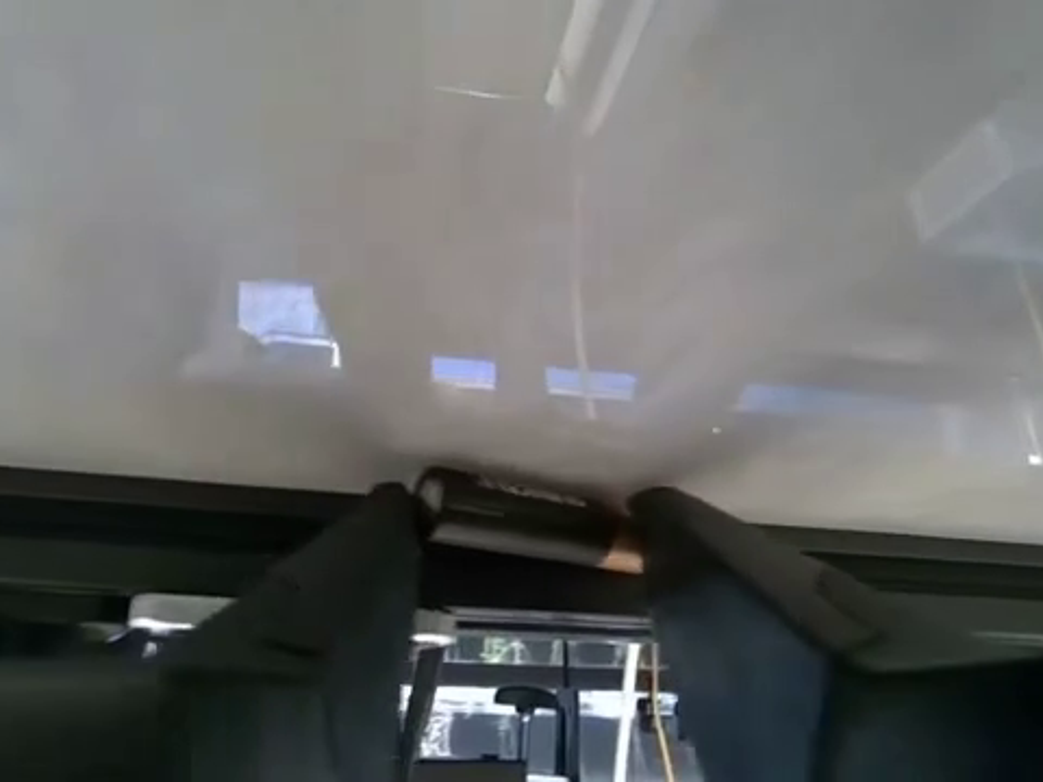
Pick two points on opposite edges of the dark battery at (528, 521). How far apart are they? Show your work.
Physical size ≈ 1.0 cm
Endpoints: (524, 554), (534, 487)
Size in the image = √((534 − 524)² + (554 − 487)²) = 68 px
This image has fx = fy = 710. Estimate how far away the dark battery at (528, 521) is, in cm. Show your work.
Distance from the camera = focal length × physical size / size in the image = 710 × 1.0 / 68 = 10.4 cm
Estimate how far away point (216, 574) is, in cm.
11.5
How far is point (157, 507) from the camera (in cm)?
11.5
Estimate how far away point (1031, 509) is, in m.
0.12
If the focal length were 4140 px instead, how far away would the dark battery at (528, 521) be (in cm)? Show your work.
Distance from the camera = focal length × physical size / size in the image = 4140 × 1.0 / 68 = 60.9 cm
